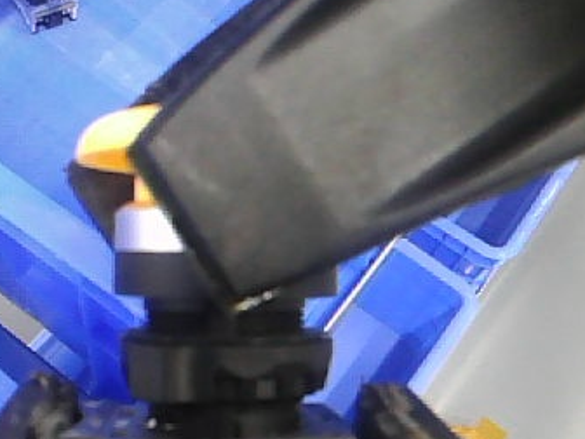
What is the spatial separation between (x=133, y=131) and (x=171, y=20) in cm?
44.8

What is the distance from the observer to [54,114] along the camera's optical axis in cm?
48.3

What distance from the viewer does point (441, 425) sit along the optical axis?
98mm

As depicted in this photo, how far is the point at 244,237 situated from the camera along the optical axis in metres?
0.103

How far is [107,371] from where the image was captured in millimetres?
365

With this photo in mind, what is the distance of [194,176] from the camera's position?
10.1 cm

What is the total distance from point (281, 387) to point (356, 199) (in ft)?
0.082

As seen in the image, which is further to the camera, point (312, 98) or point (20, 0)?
point (20, 0)

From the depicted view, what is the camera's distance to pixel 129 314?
0.930 feet

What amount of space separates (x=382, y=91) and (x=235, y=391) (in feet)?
0.134

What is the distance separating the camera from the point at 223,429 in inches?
4.05

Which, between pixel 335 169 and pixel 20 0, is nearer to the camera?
pixel 335 169

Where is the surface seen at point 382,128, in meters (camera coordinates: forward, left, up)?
(0.108, -0.011, 0.011)

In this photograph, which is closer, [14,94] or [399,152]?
[399,152]

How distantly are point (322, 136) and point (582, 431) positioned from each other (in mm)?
1388

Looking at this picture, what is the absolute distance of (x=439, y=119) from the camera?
109 millimetres

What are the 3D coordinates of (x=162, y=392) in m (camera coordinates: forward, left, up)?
(0.104, 0.016, -0.021)

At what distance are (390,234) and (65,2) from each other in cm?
45.0

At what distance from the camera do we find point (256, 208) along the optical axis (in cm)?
10.4

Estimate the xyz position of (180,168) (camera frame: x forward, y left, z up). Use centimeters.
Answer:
(10.0, 1.3, 0.6)
